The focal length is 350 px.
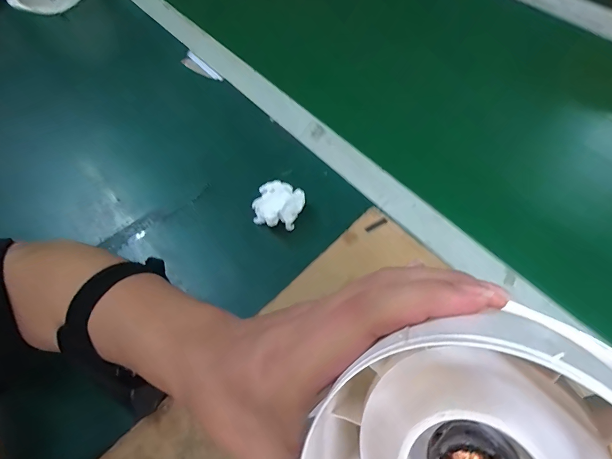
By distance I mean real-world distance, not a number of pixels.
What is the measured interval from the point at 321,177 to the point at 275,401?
0.30 meters

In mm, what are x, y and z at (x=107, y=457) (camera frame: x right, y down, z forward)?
(-158, 182, 280)

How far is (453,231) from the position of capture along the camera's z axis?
1.221 ft

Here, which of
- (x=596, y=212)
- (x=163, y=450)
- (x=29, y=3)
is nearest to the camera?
(x=163, y=450)

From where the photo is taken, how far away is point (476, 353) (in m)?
0.15

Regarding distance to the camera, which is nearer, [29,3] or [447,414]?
[447,414]

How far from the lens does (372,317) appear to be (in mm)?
137

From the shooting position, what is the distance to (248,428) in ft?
0.55

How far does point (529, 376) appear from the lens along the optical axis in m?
0.14

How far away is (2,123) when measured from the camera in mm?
593

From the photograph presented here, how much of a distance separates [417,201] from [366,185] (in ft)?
0.19

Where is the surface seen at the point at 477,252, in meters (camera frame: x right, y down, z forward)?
(0.175, 0.023, 0.362)

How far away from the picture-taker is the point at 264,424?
0.528ft

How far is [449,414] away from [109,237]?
37.2 cm

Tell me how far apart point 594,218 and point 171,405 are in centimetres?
70.9

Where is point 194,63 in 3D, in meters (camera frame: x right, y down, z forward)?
(-0.165, -0.247, 0.521)

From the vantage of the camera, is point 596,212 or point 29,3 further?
point 29,3

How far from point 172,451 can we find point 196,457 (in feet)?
0.06

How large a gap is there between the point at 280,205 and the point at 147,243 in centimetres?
15.6

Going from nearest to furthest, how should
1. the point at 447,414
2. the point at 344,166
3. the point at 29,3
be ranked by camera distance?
the point at 447,414
the point at 344,166
the point at 29,3

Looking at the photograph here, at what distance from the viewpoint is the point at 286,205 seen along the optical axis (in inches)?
13.81

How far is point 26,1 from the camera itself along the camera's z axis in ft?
2.28
